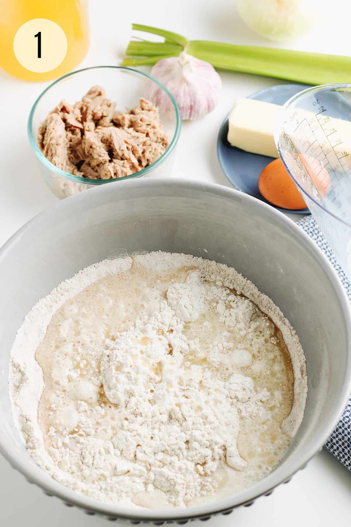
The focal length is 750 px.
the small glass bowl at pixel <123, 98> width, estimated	11.7 centimeters
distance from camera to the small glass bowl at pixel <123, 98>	61.3 centimeters
